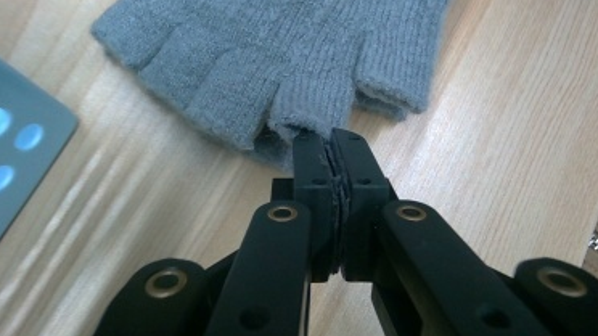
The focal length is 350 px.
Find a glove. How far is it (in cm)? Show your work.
Pixel: (261, 49)
Opposite edges: (132, 69), (431, 69)
Size in the image = 431 − 132 = 299 px
Actual size ≈ 11.2 cm
Depth = focal length × actual size ÷ size in the image = 350 × 11.2 ÷ 299 = 13.1 cm
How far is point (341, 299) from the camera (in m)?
0.13
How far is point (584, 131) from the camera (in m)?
0.15
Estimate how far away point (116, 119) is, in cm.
13.4
